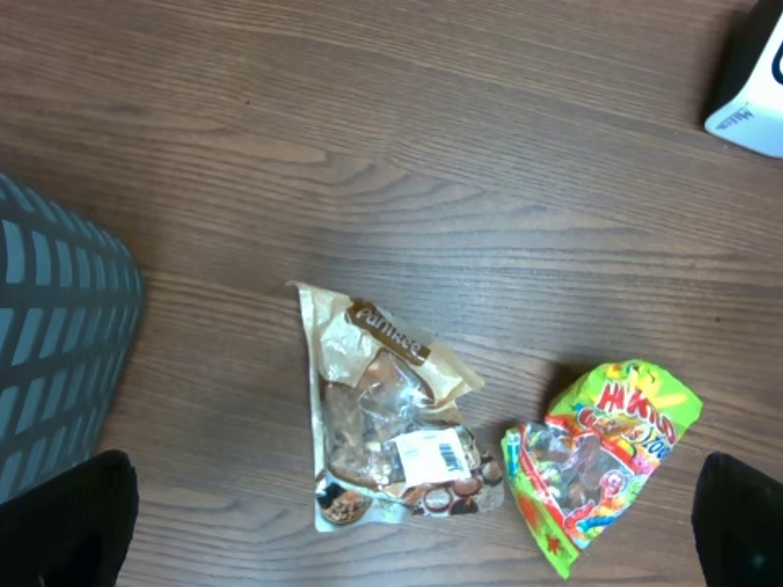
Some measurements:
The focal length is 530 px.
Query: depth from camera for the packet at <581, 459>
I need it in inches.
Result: 15.8 in
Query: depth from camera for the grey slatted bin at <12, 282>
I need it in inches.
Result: 8.3 in
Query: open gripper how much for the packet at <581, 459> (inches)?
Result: 3.6 in
